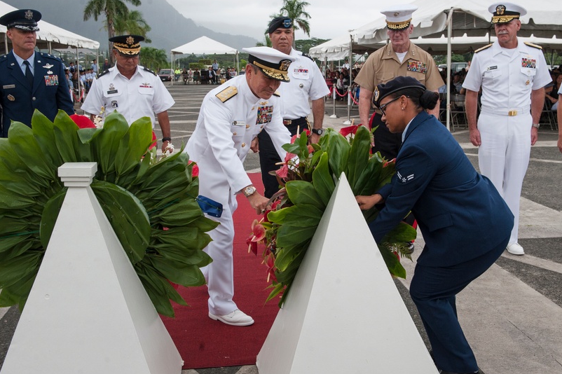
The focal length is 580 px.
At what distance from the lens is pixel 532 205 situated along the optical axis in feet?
23.2

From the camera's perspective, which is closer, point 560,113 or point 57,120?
point 57,120

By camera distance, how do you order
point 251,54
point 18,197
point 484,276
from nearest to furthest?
point 18,197 → point 251,54 → point 484,276

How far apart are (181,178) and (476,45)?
79.1 feet

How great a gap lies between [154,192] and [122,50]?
10.4 ft

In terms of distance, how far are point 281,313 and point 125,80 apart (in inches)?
134

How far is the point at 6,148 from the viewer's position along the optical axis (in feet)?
8.19

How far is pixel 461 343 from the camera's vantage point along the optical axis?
9.64 ft

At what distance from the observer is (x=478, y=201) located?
281 centimetres

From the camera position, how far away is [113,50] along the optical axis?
550 centimetres

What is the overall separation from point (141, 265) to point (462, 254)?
1555 millimetres

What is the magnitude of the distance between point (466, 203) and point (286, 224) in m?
0.89

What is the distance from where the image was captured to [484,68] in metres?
5.32

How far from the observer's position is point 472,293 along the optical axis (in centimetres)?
435

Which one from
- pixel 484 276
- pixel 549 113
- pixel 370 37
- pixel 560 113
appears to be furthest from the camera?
pixel 549 113

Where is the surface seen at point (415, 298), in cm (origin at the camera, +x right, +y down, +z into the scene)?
(69, 57, 297)

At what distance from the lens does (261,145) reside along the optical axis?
18.1 feet

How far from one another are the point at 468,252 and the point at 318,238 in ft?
2.66

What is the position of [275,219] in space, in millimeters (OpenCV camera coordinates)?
(-23, 148, 2632)

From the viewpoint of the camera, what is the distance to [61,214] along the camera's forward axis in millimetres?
2279

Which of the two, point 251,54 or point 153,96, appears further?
point 153,96

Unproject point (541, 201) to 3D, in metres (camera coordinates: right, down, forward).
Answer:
(3.32, 0.18, 7.28)

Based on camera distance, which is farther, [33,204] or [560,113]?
[560,113]
